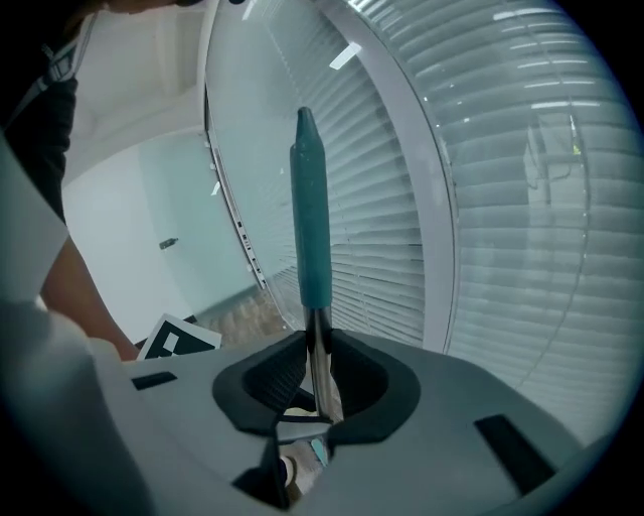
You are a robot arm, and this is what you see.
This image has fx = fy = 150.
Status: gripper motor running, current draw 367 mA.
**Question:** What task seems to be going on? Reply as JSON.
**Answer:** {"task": "holding a tool upright in a gripper"}

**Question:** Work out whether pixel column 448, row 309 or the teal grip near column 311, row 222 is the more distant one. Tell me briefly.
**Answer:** That's pixel column 448, row 309.

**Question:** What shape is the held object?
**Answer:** It is long and thin, narrowing at the tip.

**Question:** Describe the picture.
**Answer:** A fisheye view shows a gripper holding a teal-handled tool upright in a room with glass panels and white blinds, with part of a person at the left.

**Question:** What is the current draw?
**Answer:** The current draw is 367 mA.

